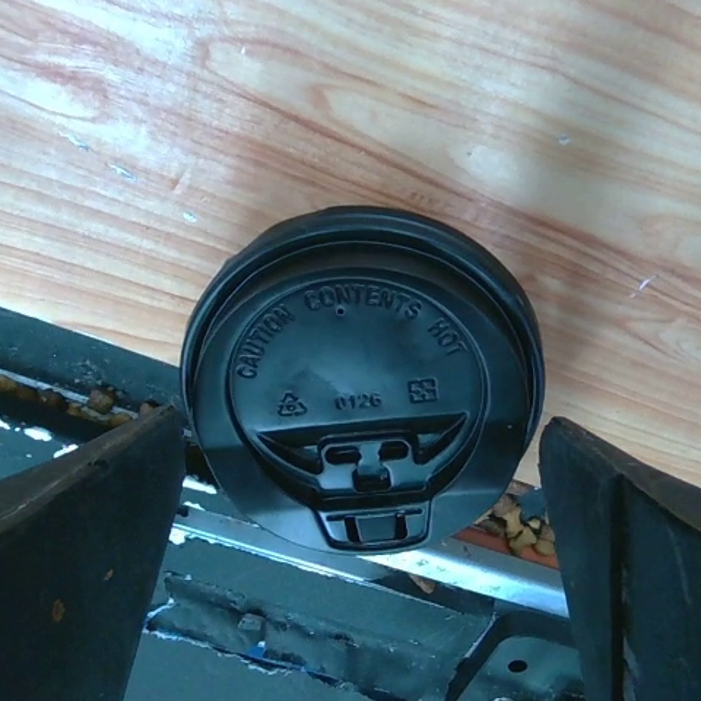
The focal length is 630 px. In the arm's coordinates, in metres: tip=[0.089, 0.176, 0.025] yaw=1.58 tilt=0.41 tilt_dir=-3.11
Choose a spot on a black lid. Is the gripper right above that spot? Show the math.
Black lid: pixel (362, 358)
Where the gripper would land: (360, 422)
Error right in the image ≈ 0.002 m
Error up in the image ≈ 0.017 m
Image right, in the arm's axes = (cos(yaw), sin(yaw)) = (cos(1.58), sin(1.58)) = (-0.009, 1.000)
Image up, in the arm's axes = (-sin(yaw), cos(yaw)) = (-1.000, -0.009)
Move = error right · image right + error up · image up = 0.002 · (-0.009, 1.000) + 0.017 · (-1.000, -0.009) = (-0.017, 0.002) m
Goal = tip + move = (0.089, 0.176) + (-0.017, 0.002) = (0.072, 0.178) m
Distance to move = √((-0.017)² + 0.002²) = 0.017 m
Lined up (within 0.02 m)? 0.017 < 0.02, so yes
